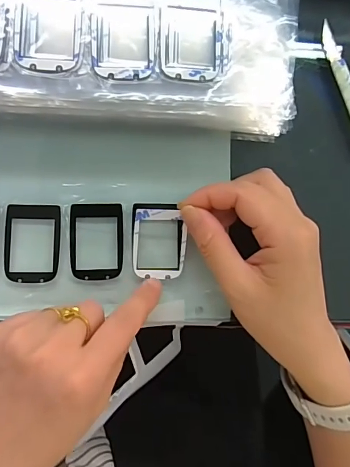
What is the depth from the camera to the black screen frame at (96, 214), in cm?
27.2
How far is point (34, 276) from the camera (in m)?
0.266
